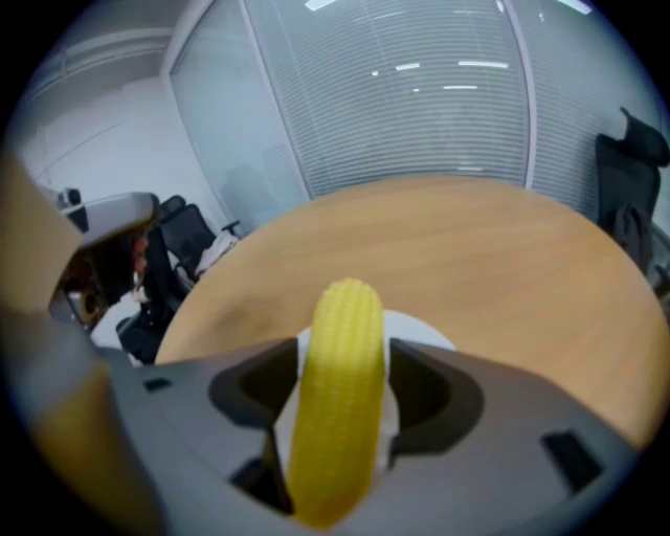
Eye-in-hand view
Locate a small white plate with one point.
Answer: (424, 333)
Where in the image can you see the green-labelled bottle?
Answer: Can't see any green-labelled bottle
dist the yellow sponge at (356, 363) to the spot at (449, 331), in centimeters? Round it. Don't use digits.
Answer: No yellow sponge in this image
